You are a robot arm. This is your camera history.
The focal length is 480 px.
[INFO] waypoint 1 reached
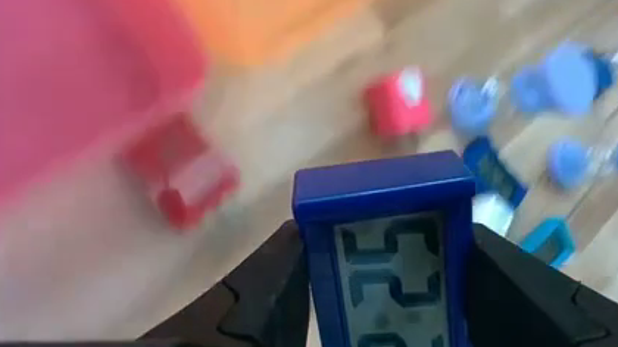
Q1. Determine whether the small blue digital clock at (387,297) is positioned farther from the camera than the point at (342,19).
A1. no

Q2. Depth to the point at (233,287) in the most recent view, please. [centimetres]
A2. 7.4 cm

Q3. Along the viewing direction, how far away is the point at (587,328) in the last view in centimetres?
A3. 5.9 cm

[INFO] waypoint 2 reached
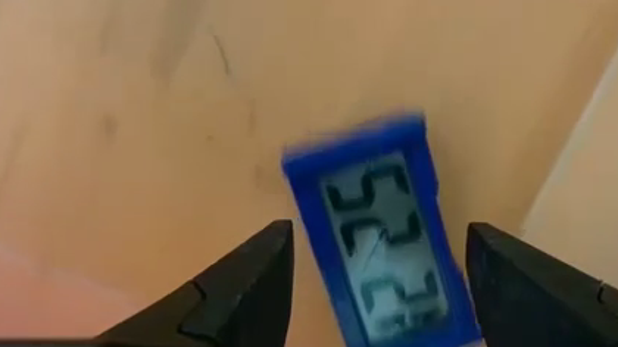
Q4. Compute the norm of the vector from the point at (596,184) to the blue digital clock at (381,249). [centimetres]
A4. 6.7 cm

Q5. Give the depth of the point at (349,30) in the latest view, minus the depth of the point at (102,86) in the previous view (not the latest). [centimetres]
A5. -15.6 cm

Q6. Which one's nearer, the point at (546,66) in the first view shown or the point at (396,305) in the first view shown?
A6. the point at (396,305) in the first view shown

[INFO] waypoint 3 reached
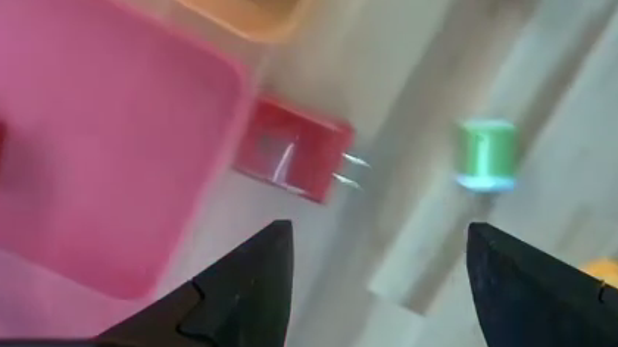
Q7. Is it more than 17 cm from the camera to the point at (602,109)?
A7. yes

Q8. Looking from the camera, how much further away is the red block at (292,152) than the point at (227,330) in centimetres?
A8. 19.5 cm

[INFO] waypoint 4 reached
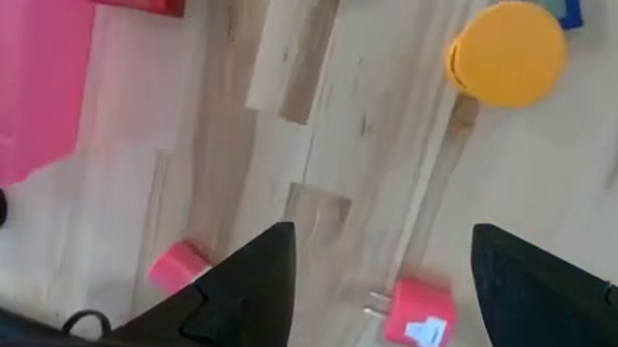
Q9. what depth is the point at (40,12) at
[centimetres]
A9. 28.3 cm

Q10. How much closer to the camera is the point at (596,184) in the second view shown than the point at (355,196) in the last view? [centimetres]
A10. 19.2 cm

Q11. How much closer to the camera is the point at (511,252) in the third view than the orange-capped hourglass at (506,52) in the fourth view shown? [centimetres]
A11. 10.7 cm

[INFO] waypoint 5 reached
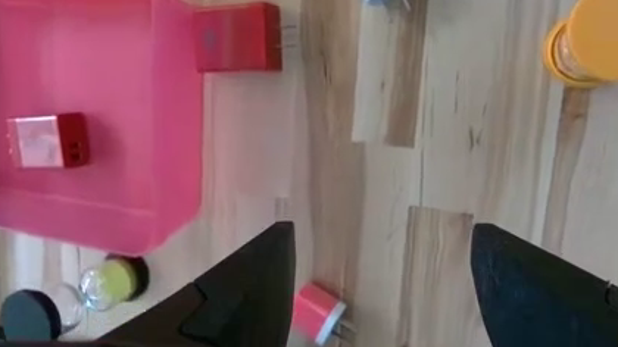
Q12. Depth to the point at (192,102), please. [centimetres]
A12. 35.8 cm

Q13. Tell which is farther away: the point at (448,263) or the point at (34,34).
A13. the point at (34,34)

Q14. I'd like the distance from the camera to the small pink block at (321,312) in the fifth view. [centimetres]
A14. 33.4 cm

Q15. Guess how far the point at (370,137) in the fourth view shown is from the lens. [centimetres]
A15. 31.2 cm

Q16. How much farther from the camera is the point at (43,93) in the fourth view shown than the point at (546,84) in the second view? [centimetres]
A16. 18.7 cm

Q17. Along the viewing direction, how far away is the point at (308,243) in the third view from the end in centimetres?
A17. 29.9 cm

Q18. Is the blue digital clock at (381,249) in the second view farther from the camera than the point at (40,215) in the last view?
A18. no

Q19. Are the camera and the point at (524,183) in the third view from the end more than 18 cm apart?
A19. yes

